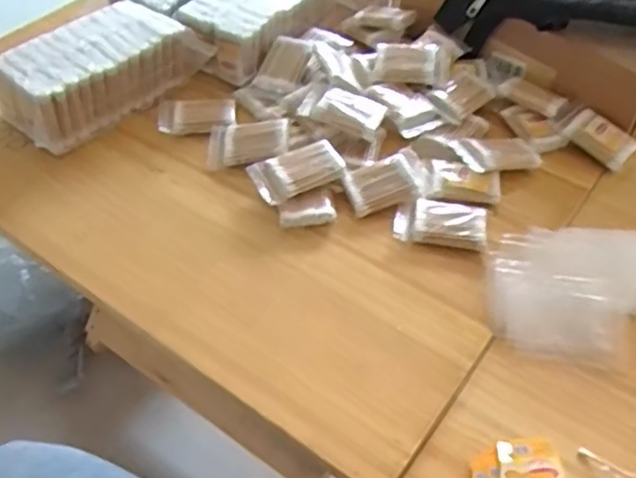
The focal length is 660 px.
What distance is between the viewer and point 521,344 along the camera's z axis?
23.22 inches

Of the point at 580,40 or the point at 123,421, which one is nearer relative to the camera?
the point at 580,40

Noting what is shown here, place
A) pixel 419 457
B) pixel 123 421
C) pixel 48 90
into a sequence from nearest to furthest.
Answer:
pixel 419 457, pixel 48 90, pixel 123 421

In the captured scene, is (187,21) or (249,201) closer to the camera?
(249,201)

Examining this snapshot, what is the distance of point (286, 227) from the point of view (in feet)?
2.228

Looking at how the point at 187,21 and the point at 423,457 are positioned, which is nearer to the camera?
the point at 423,457

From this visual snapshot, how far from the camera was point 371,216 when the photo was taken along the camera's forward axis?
0.690 meters

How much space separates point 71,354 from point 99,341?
0.171 feet

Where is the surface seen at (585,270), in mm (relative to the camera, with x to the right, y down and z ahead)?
(252, 30, 619)

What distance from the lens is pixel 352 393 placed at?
56.3 cm

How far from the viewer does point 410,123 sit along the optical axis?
761mm

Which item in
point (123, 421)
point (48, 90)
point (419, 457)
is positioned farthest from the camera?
point (123, 421)

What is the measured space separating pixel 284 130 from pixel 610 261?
36.5 cm

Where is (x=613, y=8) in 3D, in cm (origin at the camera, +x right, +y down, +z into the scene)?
(34.1, -26.6, 75.6)

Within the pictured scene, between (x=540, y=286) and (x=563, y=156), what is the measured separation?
21.2cm

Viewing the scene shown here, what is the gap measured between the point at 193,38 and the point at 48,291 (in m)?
0.554

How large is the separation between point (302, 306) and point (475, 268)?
0.577 feet

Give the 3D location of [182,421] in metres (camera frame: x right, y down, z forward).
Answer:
(-0.227, 0.306, 1.101)

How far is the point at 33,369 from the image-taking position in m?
1.144

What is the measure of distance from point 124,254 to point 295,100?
0.865 ft

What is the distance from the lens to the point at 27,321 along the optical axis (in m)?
1.146

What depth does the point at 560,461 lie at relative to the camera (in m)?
0.519

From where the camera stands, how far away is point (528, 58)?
0.823 m
